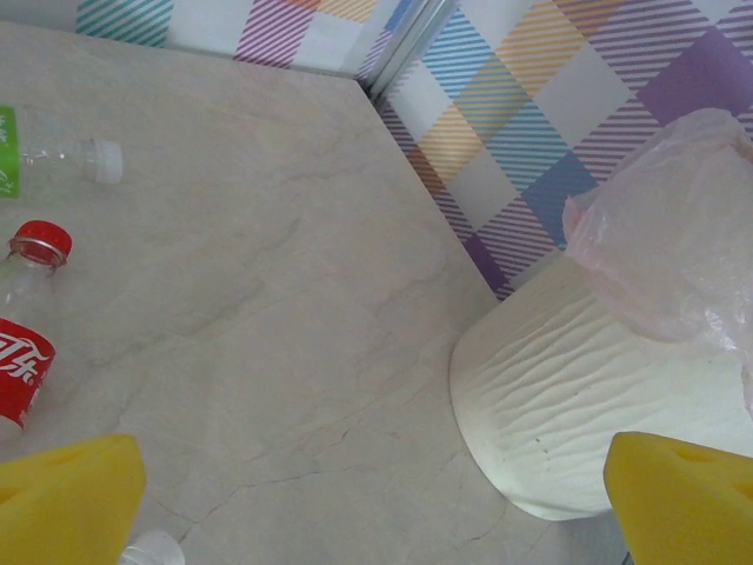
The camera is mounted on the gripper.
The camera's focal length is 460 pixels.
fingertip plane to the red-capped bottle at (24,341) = 133 mm
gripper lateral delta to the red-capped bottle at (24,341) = left by 181 mm
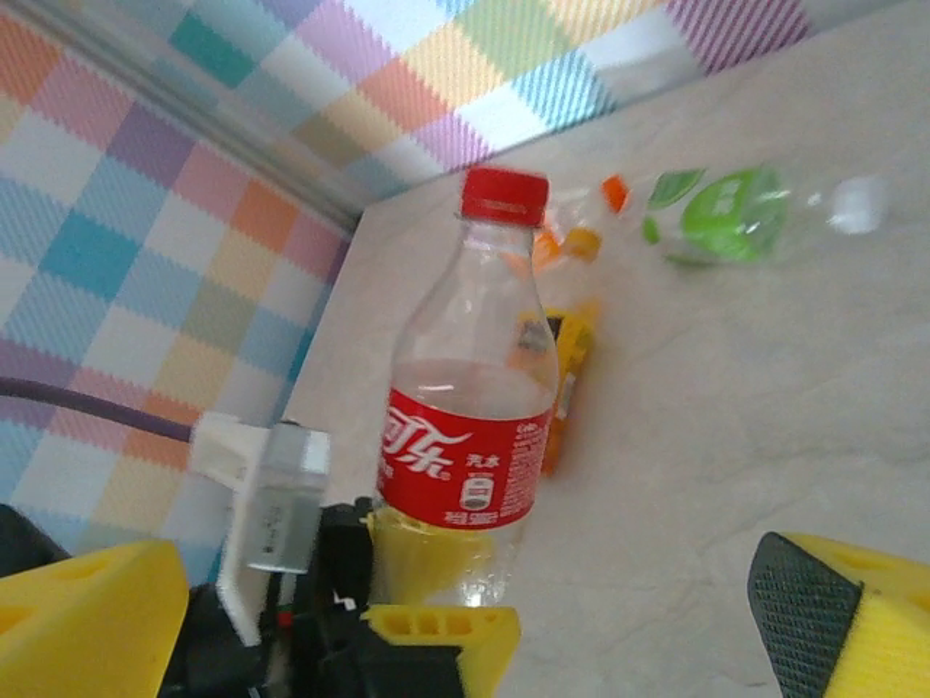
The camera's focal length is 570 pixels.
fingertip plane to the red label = 93 mm
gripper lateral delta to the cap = right by 14 mm
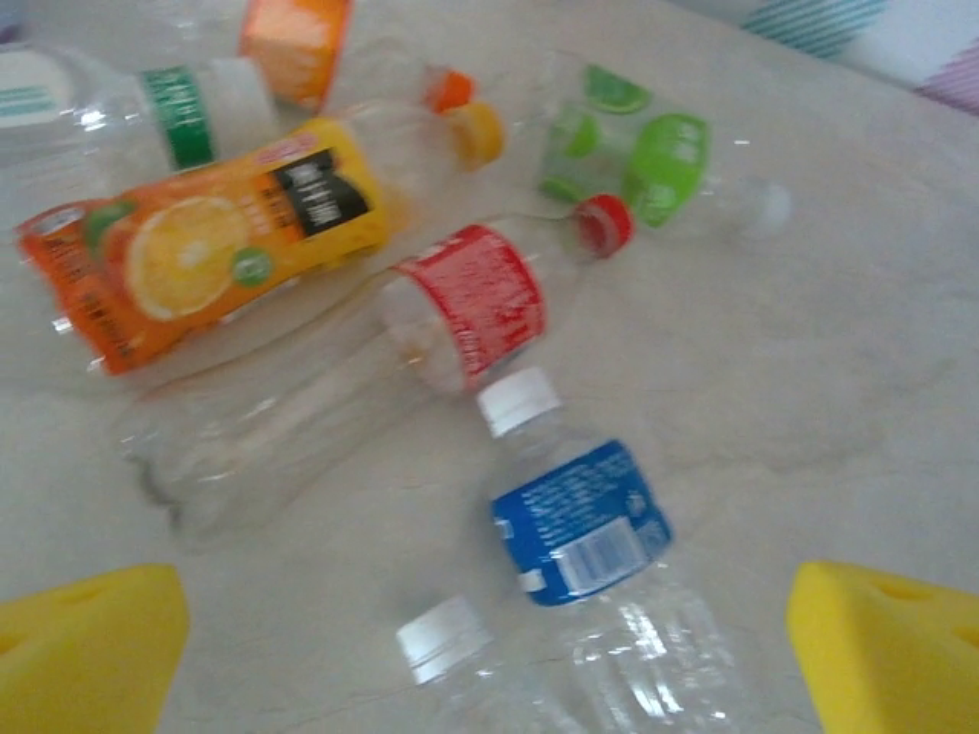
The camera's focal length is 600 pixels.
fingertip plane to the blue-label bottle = 105 mm
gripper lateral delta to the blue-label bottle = right by 37 mm
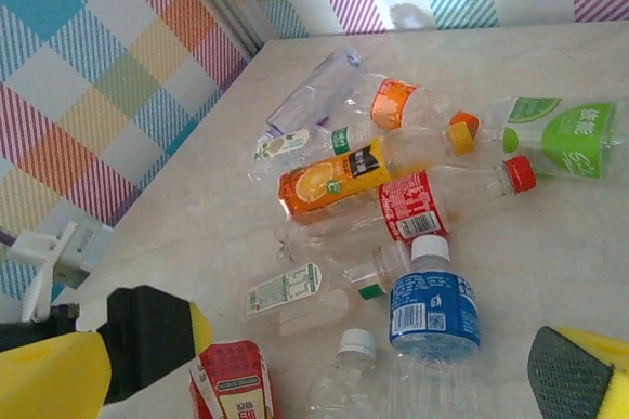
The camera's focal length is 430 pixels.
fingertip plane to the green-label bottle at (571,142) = 247 mm
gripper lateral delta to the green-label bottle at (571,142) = right by 200 mm
